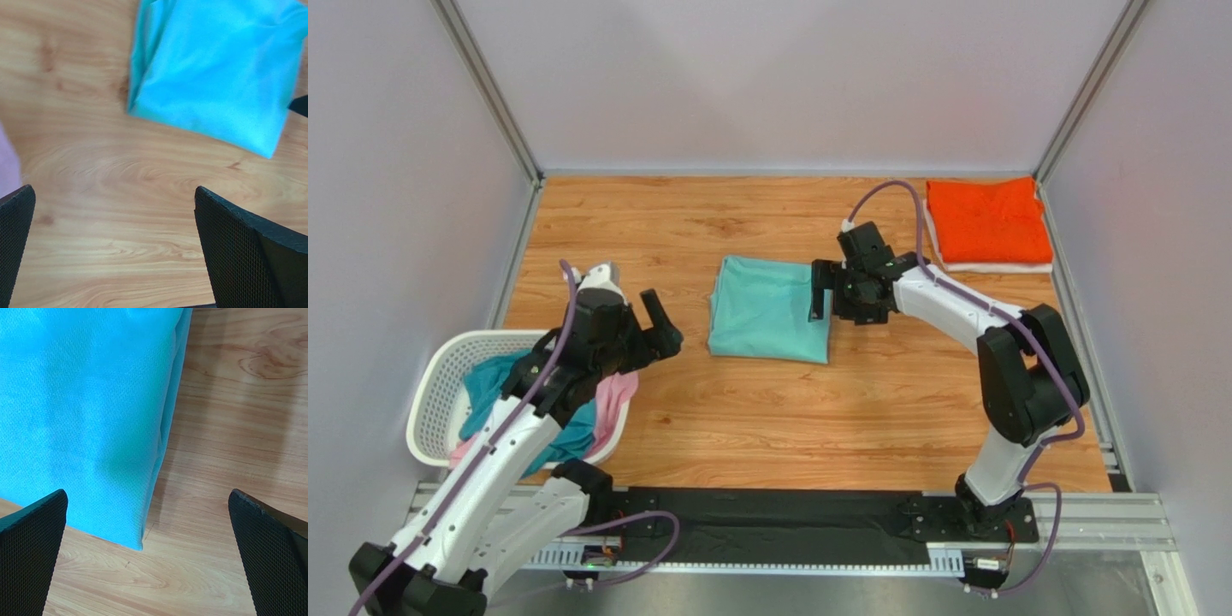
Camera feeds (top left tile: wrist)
Is my end effector aligned on the mint-teal shirt @ (217,70) inside 5 centimeters? Reply YES or NO.
Answer: NO
How far forward must the end effector still travel before its fingertips come level with the mint-teal shirt @ (217,70)? Tell me briefly.
Answer: About 20.9 centimeters.
